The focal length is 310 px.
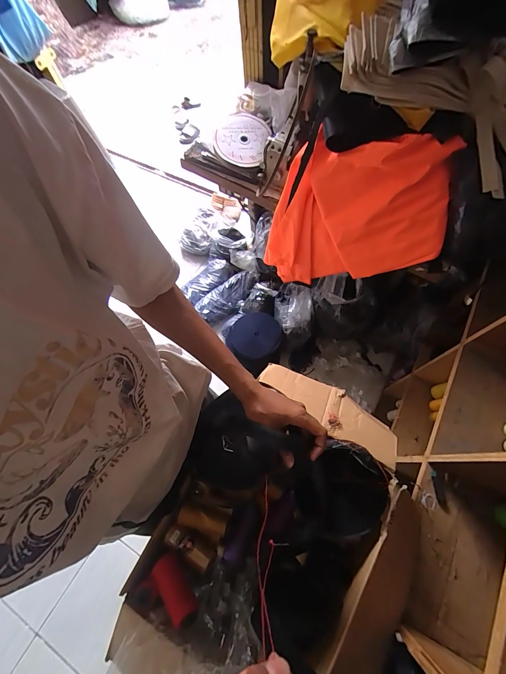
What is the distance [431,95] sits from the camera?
0.642 m

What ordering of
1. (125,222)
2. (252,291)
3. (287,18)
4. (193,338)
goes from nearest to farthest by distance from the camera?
1. (125,222)
2. (193,338)
3. (287,18)
4. (252,291)

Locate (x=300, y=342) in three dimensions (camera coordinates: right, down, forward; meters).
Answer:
(0.208, 0.022, 1.330)

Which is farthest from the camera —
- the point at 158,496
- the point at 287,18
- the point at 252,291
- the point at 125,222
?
the point at 252,291

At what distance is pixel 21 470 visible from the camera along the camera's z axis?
245 millimetres

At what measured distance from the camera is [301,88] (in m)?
0.780

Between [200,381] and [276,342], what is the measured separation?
75.5cm

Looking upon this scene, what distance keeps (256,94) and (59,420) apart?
3.887ft

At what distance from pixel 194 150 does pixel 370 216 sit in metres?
0.643

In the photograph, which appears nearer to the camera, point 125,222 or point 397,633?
point 125,222

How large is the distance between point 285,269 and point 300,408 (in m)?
0.819

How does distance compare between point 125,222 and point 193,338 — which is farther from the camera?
point 193,338

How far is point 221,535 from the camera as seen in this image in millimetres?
605

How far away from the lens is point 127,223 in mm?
313

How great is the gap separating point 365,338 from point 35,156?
4.394 ft

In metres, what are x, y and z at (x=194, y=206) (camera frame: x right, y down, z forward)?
(-0.318, -0.709, 1.654)

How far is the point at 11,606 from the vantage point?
1.180 meters

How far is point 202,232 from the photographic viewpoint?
1.586 m

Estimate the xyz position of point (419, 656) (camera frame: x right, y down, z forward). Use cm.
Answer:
(28.1, 54.1, 51.7)

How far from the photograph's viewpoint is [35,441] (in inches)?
9.24

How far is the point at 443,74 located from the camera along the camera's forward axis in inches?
24.30

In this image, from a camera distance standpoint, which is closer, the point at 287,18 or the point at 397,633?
the point at 397,633

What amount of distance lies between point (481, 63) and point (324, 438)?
31.91 inches
